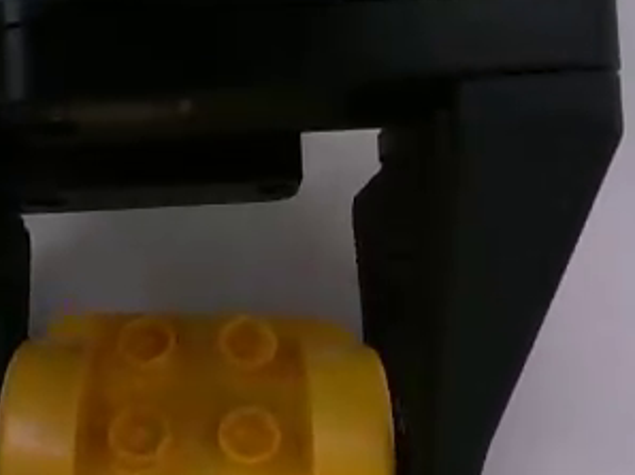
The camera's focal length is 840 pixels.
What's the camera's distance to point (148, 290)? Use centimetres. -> 16.3 centimetres
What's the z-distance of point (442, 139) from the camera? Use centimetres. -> 9.7 centimetres
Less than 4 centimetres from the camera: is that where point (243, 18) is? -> No
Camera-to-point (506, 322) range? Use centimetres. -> 10.1 centimetres
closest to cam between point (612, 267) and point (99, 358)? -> Point (99, 358)
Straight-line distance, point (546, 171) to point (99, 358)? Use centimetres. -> 6.3 centimetres
